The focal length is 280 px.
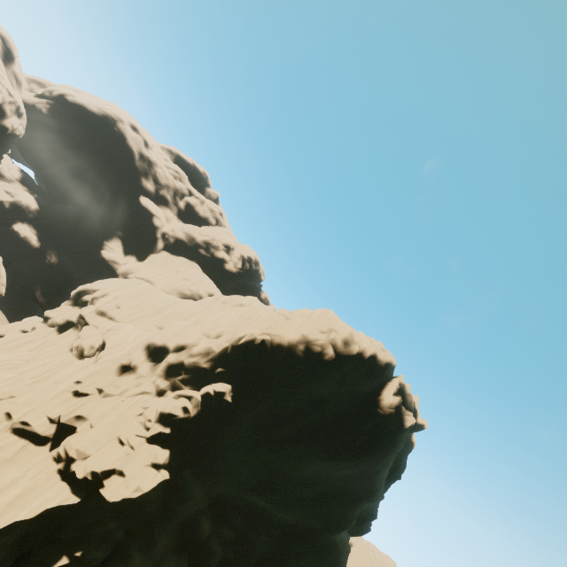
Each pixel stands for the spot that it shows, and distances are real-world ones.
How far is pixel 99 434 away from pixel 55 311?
28.3 metres

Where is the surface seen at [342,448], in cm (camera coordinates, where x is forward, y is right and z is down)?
(2008, 417, 1170)

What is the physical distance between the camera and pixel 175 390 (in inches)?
806

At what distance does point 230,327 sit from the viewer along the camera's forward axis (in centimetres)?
2234

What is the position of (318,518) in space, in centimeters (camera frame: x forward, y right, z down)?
(2325, 287, 1929)

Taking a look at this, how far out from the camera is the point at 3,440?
50.4 feet

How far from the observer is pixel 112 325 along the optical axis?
1064 inches

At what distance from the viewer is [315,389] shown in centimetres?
2239

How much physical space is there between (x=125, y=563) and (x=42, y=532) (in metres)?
4.31

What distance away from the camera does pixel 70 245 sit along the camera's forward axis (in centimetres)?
7738

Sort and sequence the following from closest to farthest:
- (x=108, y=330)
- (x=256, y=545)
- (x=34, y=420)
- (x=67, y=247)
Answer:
1. (x=34, y=420)
2. (x=256, y=545)
3. (x=108, y=330)
4. (x=67, y=247)

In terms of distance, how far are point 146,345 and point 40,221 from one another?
7311 cm

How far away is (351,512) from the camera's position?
24109 mm

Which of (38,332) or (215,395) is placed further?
(38,332)

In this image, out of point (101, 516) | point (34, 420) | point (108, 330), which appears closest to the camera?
point (101, 516)

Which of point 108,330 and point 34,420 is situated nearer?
point 34,420

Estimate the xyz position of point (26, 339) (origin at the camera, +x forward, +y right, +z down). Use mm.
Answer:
(31500, -28596, 6251)

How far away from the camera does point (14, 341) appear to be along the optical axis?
100 ft

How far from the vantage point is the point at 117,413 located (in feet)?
60.7

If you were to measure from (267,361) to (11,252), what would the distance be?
77827mm

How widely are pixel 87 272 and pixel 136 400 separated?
242ft

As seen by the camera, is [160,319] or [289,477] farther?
[160,319]

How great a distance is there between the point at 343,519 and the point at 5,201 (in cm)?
8910
